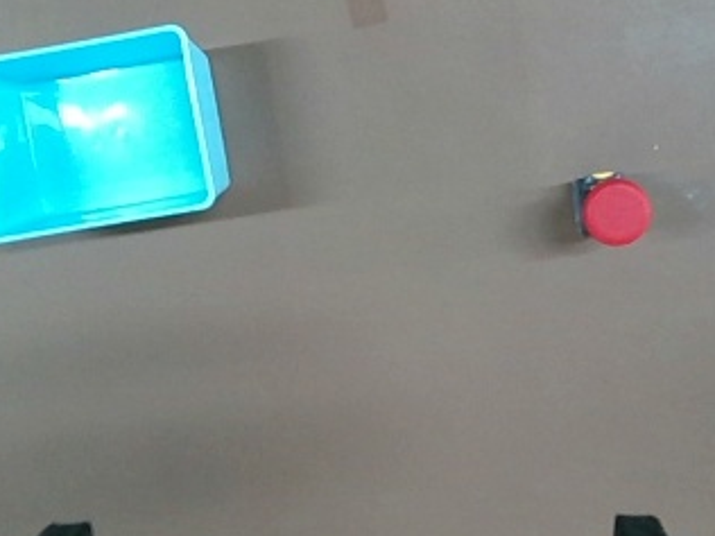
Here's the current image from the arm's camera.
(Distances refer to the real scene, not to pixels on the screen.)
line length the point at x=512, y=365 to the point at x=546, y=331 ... 3 centimeters
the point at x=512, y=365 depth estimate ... 58 centimeters
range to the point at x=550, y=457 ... 59 centimeters
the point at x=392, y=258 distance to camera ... 58 centimeters
